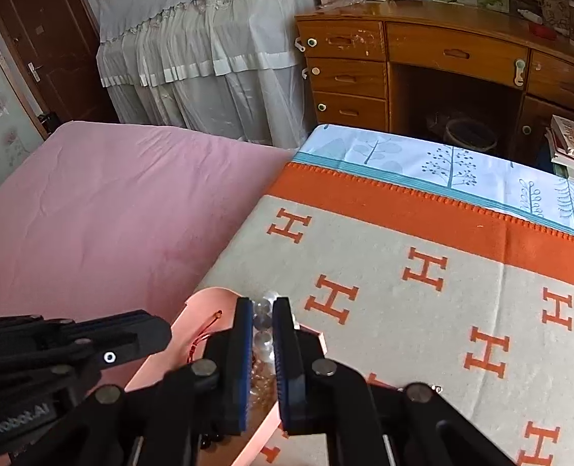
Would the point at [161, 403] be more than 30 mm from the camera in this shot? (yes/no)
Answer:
Yes
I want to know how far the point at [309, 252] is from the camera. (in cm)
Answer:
Approximately 36.0 cm
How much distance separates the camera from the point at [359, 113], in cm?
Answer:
Approximately 117.7 cm
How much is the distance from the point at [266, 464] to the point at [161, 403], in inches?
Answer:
Approximately 9.0 in
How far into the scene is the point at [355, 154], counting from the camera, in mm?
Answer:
Approximately 461 mm
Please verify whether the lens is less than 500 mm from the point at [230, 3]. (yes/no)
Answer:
No
